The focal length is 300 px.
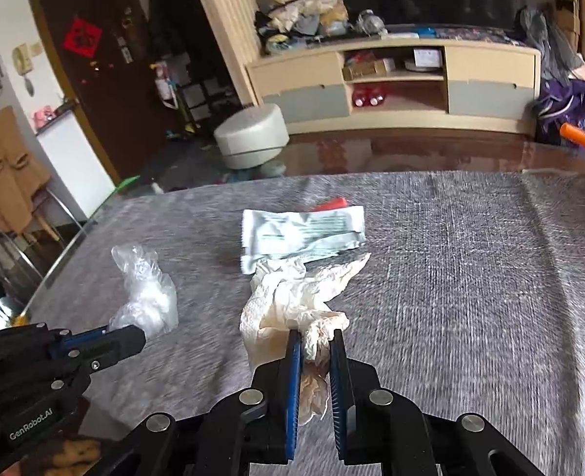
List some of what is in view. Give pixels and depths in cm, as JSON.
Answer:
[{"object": "crumpled tissue", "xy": [298, 297], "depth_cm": 13.5}, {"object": "wrapper", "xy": [303, 234], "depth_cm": 31.2}]

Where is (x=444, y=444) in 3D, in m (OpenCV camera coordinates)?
(0.039, 0.053, 0.057)

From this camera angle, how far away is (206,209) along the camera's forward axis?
469 mm

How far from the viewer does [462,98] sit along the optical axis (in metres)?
1.17

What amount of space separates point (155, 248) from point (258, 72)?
1.34m

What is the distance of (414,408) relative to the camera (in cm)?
6.7

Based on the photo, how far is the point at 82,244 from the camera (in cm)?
56.2

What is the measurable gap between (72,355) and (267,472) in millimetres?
157

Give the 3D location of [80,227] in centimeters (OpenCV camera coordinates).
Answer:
(-124.8, -9.7, 145.3)

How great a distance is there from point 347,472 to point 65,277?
1.989 feet

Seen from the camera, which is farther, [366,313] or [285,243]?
[285,243]

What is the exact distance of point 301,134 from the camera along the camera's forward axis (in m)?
1.60

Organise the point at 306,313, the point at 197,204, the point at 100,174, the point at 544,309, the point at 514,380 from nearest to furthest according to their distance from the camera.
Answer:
1. the point at 306,313
2. the point at 514,380
3. the point at 544,309
4. the point at 197,204
5. the point at 100,174

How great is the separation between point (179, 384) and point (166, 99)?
7.525 ft

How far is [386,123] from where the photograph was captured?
1.42m

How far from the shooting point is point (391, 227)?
326mm

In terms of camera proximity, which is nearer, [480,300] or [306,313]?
[306,313]

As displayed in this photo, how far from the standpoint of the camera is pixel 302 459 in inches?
6.83
